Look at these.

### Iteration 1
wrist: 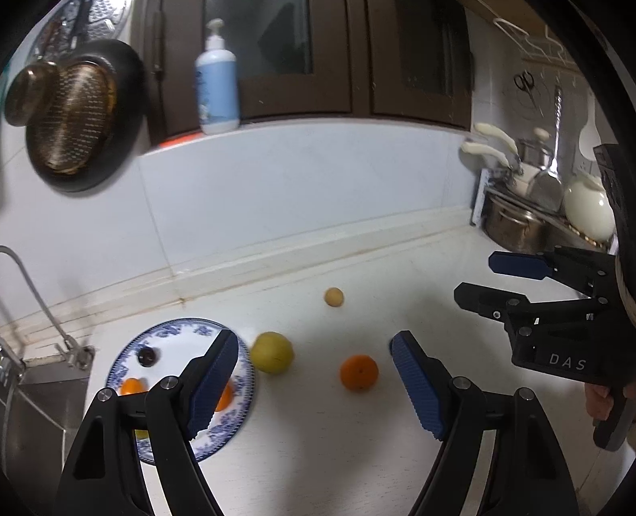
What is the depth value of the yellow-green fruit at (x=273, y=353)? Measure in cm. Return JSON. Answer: {"estimate_cm": 24.4}

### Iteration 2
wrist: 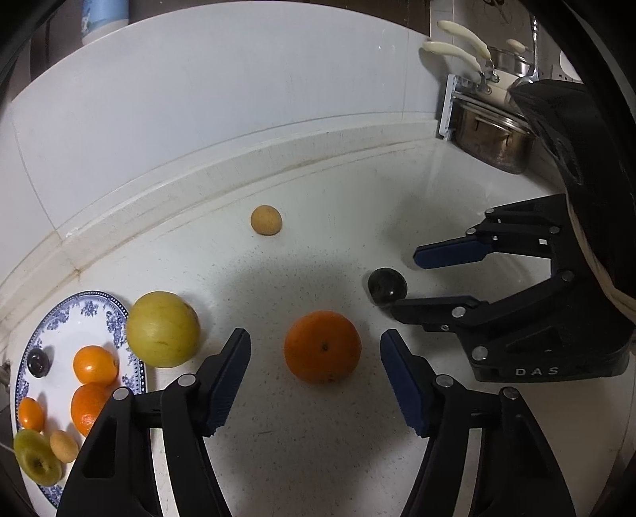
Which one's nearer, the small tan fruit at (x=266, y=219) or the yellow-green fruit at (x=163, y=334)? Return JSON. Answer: {"estimate": "yellow-green fruit"}
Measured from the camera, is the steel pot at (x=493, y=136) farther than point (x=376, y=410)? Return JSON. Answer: {"estimate": true}
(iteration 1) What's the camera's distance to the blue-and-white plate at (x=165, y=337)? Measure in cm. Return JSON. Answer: {"estimate_cm": 29.1}
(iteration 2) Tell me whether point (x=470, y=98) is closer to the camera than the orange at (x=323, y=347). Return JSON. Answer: {"estimate": false}
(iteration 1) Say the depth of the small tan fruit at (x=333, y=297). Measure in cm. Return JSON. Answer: {"estimate_cm": 34.7}
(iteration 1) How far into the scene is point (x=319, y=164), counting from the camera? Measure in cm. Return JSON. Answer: {"estimate_cm": 37.2}
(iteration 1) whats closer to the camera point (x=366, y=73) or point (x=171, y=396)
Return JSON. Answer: {"estimate": "point (x=171, y=396)"}
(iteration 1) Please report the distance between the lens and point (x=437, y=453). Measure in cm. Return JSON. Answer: {"estimate_cm": 16.4}
